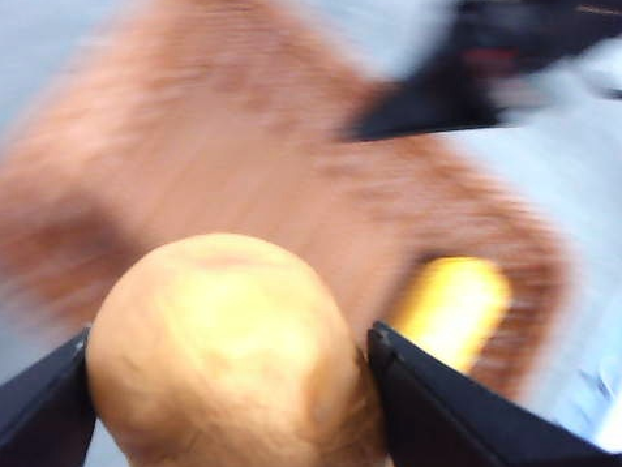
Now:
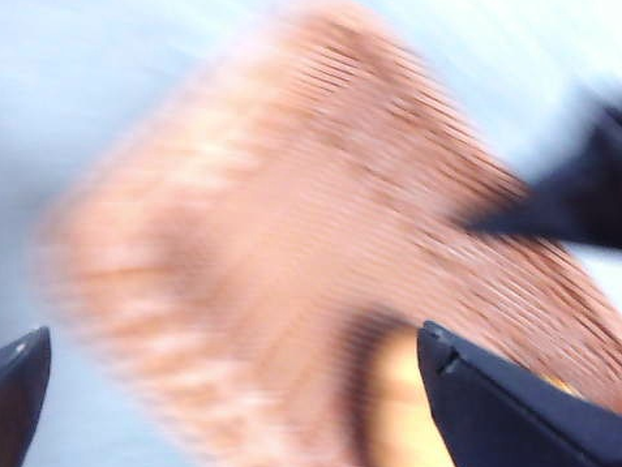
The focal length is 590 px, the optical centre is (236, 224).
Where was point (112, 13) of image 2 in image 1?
out of view
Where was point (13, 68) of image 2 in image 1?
out of view
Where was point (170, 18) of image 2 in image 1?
[57, 19]
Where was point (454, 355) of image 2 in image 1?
on the gripper
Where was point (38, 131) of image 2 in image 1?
out of view
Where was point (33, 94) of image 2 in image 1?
out of view
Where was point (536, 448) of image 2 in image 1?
on the gripper
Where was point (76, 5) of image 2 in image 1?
out of view
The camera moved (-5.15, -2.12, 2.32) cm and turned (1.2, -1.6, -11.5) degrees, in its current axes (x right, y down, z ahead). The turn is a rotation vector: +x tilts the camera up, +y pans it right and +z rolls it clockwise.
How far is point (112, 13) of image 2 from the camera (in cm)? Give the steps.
In image 1: out of view, so can't triangulate
Depth by eye ≈ 53.0 cm
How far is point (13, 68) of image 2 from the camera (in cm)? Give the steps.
In image 1: out of view, so can't triangulate
Depth by eye ≈ 48.3 cm
